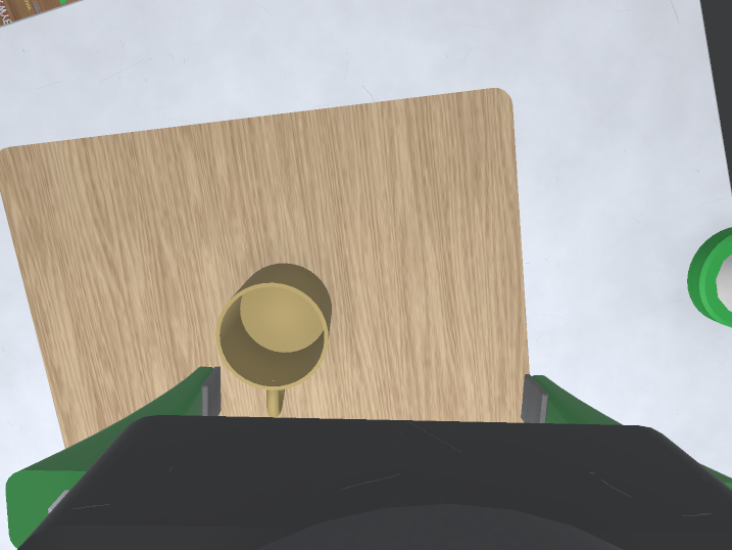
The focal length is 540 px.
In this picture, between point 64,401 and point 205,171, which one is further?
point 64,401

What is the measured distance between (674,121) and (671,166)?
0.037 m

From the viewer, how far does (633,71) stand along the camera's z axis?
453 mm

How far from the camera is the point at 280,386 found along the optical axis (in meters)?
0.413

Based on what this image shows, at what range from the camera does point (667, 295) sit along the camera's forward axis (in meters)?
0.492

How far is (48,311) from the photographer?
0.478m

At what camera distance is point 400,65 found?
44.7 cm

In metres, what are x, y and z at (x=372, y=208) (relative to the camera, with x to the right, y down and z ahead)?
(0.005, -0.058, 0.469)

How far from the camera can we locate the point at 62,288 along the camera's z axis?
47.5 centimetres

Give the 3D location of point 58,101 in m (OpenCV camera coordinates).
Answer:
(-0.251, -0.142, 0.444)

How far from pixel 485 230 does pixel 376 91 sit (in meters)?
0.150

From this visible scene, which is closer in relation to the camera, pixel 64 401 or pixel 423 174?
pixel 423 174

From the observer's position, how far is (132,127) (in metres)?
0.450

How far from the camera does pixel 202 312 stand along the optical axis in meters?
0.483

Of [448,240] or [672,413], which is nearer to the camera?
[448,240]

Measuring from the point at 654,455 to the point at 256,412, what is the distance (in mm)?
467

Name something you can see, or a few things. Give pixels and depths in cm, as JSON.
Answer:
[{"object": "mug", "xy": [276, 330], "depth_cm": 48.4}]

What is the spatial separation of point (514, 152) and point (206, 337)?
31.4cm
